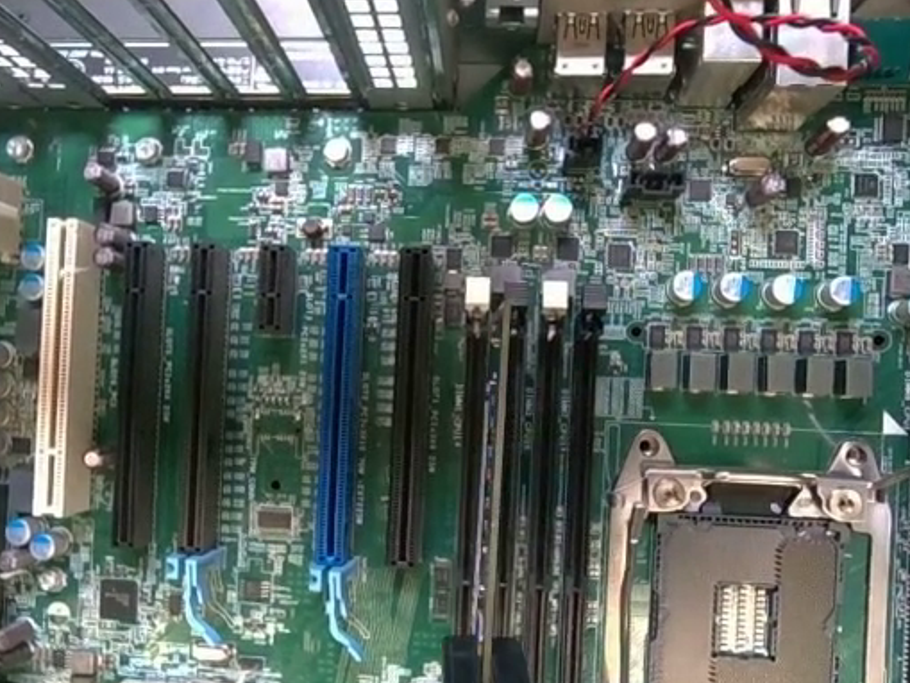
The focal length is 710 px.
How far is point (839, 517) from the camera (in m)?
0.19
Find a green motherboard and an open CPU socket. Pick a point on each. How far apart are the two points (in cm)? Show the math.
Green motherboard: pixel (265, 474), depth ≈ 21.1 cm
Open CPU socket: pixel (744, 608), depth ≈ 19.7 cm
Offset across the image ≈ 14.3 cm
Depth offset = 21.1 - 19.7 = 1.4 cm
Distance = sqrt(offset across the image^2 + depth offset^2) = sqrt(14.3^2 + 1.4^2) = 14.4 cm
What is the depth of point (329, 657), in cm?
20.8
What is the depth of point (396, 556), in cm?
19.9
